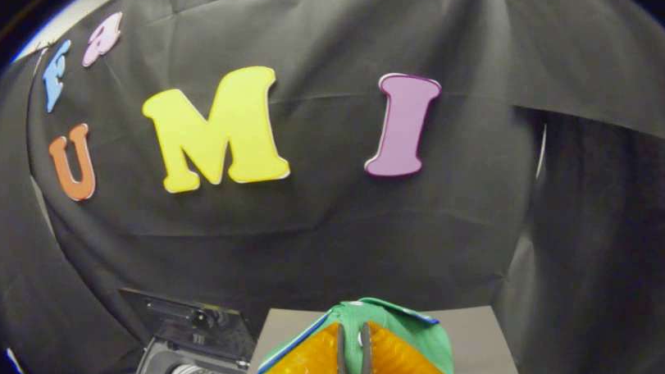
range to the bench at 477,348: 26.7 centimeters.
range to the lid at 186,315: 39.4 centimeters.
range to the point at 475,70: 48.6 centimeters.
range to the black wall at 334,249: 69.0 centimeters.
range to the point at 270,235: 68.1 centimeters.
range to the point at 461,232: 62.9 centimeters.
